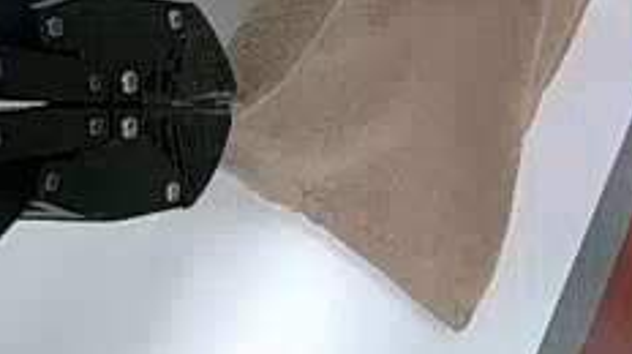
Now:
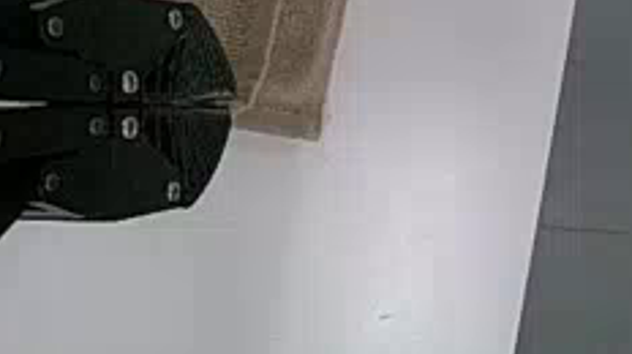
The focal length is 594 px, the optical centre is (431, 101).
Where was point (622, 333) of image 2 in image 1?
out of view
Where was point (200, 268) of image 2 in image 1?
out of view
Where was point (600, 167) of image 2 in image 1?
hidden
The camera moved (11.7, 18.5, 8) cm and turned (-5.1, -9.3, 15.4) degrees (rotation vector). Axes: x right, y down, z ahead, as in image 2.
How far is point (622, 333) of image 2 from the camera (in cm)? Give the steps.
Same point in image 1: out of view, so can't triangulate
Estimated depth: about 168.3 cm
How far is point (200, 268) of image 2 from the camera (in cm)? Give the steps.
Same point in image 1: out of view, so can't triangulate
Estimated depth: about 28.8 cm
